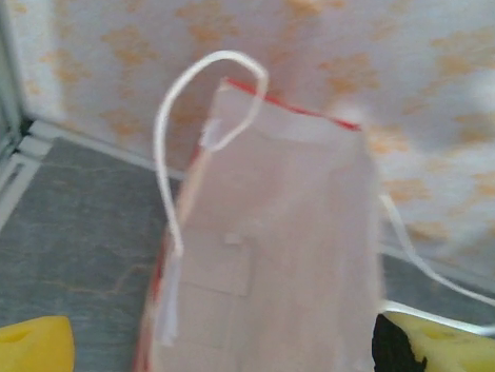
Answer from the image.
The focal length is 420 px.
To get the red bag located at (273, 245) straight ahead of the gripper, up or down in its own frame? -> down
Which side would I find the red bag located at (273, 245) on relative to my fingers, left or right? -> right
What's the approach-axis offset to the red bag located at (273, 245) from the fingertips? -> 320 millimetres
